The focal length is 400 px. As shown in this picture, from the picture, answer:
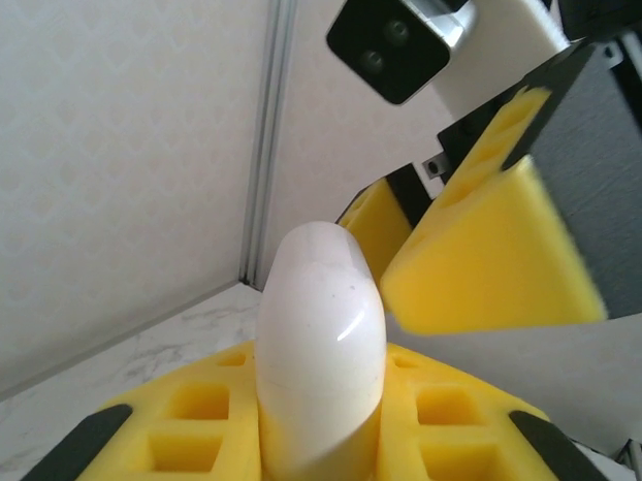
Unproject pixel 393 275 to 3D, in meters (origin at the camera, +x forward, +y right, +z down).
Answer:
(0.087, 0.016, 0.007)

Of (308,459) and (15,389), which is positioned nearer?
(308,459)

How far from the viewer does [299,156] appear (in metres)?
0.78

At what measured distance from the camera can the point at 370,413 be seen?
63 mm

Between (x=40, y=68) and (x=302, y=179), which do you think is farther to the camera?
(x=302, y=179)

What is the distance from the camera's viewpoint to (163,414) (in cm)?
6.1

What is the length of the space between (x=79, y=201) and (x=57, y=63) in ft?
0.54

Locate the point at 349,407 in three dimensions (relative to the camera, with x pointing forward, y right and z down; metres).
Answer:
(0.060, 0.004, 0.025)

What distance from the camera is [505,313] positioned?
81 mm

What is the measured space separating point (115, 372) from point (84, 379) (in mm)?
38

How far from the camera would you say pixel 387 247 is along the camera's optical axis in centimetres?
16.1

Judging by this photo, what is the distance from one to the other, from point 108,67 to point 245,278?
0.51m

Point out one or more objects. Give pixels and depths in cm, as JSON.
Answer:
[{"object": "white charging case", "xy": [320, 345], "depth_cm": 5.9}]

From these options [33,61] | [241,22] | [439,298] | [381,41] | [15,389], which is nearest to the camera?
[439,298]

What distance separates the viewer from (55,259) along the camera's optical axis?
50.4cm

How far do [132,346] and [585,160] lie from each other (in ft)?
2.12

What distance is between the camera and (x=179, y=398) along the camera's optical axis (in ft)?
0.22

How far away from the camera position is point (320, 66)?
2.329 ft
